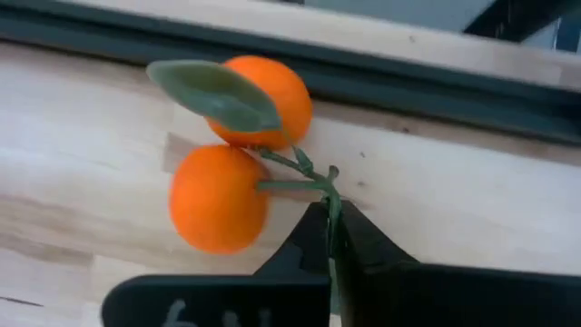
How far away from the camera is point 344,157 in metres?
0.142

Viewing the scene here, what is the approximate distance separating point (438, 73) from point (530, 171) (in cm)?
6.7

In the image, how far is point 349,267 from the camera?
0.232 ft

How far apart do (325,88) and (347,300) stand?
8.9 cm

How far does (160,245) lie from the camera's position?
14.5 centimetres

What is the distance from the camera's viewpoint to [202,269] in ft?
0.471

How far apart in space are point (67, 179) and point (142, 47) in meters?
0.078

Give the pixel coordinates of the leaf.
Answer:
[218,91]

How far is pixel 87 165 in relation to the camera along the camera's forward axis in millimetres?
148

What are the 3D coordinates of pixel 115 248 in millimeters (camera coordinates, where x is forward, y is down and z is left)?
(146, 42, 89)

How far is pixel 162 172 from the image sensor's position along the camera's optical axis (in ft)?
0.480

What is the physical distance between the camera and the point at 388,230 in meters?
0.140

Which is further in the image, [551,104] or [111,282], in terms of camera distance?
[111,282]

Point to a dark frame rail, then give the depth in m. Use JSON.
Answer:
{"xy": [409, 86], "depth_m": 0.129}

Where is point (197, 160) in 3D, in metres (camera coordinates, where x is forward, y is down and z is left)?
(0.116, -0.002, 0.038)

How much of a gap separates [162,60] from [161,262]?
0.097 m

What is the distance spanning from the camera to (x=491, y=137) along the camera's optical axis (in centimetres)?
13.9
